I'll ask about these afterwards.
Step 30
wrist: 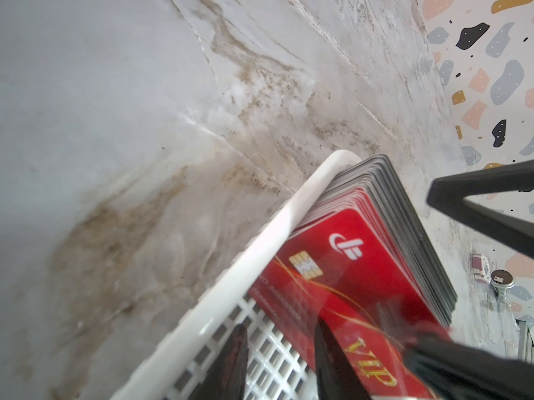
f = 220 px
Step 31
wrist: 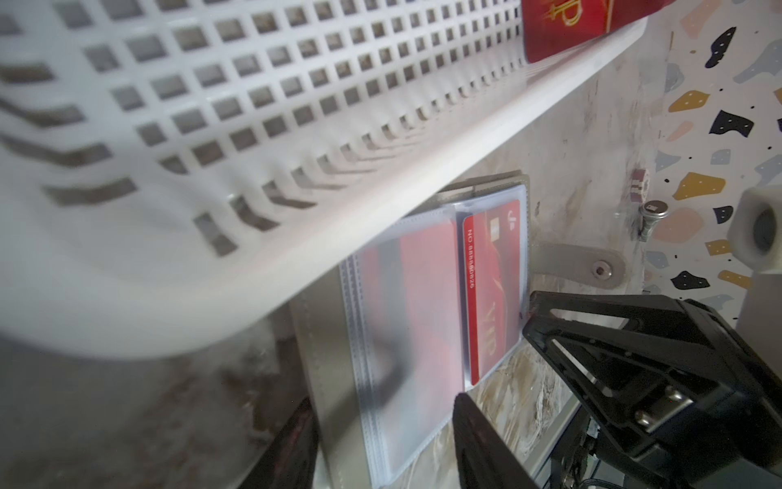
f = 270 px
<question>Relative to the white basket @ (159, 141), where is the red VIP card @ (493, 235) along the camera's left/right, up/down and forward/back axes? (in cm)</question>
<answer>right by 10.8, then down by 1.5, then forward by 7.8</answer>
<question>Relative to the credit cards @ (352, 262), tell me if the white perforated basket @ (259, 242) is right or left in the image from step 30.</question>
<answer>left</answer>
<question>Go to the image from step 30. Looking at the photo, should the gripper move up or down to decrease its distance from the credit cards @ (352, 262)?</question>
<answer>up</answer>
